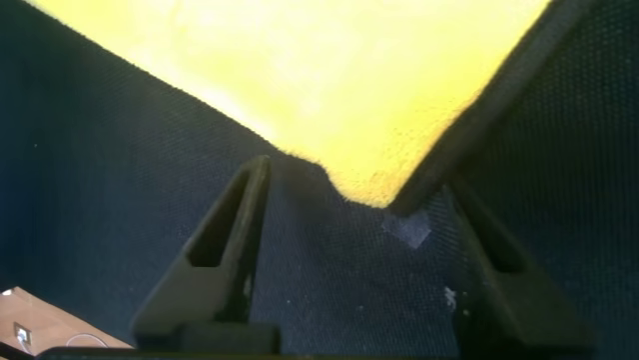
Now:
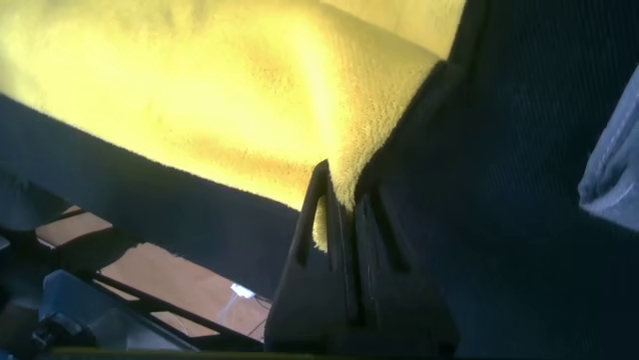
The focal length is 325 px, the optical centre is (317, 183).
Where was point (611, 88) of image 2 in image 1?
out of view
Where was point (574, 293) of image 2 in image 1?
out of view
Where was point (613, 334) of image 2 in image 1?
out of view
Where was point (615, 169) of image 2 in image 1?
out of view
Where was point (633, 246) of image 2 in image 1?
out of view
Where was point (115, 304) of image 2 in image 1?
out of view
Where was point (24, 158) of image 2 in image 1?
out of view
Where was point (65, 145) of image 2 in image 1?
out of view
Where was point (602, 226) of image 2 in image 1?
out of view
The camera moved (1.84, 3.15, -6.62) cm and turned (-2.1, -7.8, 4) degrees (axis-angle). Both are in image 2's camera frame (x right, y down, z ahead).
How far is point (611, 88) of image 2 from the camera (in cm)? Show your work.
Match in image 1: out of view, so can't triangulate
Depth ≈ 14.2 cm
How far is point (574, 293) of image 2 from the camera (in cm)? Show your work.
Match in image 1: out of view, so can't triangulate
Depth ≈ 18.4 cm
